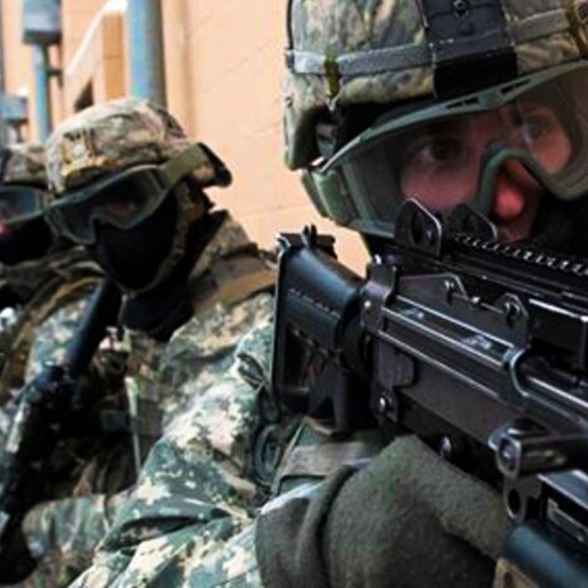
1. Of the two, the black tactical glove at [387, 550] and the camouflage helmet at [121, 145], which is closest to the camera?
black tactical glove
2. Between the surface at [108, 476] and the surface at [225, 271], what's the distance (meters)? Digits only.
0.39
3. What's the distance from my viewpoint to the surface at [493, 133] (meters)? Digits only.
1.04
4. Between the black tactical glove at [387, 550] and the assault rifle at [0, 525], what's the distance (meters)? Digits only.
1.10
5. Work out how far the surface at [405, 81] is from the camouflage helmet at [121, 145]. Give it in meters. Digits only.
0.79
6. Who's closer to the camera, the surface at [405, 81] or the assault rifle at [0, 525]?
surface at [405, 81]
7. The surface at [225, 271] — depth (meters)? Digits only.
1.70
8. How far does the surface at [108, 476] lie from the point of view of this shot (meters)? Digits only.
1.89
